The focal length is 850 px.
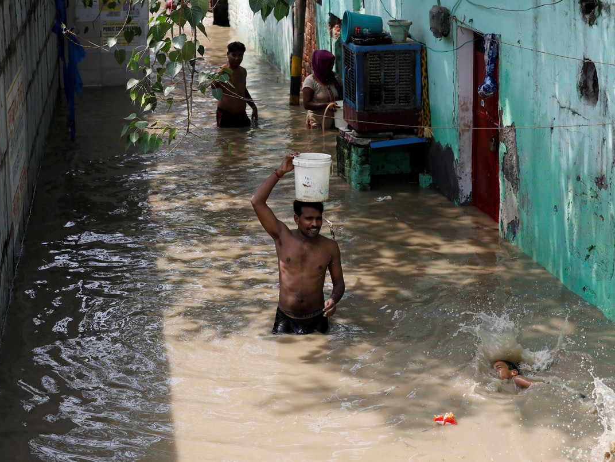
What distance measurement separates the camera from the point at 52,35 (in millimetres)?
13406

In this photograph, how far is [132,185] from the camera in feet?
32.7

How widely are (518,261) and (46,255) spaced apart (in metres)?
4.28

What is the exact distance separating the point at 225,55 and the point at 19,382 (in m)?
14.6

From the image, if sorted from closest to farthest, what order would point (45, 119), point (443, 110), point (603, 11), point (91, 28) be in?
point (603, 11)
point (443, 110)
point (45, 119)
point (91, 28)

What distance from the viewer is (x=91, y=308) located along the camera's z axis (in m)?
6.79

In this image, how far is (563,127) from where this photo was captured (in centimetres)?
668

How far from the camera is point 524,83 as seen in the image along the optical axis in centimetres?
734

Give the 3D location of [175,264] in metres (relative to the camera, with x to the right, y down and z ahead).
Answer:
(-1.19, 0.30, 7.65)

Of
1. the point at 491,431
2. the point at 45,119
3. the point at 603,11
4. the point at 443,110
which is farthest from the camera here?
the point at 45,119

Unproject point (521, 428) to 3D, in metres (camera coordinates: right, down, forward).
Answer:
(1.24, 1.14, 4.91)

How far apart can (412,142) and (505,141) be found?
1934mm

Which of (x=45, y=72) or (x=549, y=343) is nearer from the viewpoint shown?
(x=549, y=343)

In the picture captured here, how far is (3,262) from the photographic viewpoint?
6.70 m

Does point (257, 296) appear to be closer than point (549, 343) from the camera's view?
No

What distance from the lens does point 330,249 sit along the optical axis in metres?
6.07

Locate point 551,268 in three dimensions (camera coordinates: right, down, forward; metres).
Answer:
(2.04, 0.31, 7.09)

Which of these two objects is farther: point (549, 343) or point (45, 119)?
point (45, 119)

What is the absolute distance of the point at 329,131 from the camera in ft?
40.0

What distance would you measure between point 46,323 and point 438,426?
3.20 m

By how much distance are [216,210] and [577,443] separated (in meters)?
5.21

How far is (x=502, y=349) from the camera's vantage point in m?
5.70

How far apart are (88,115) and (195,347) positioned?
8.43 metres
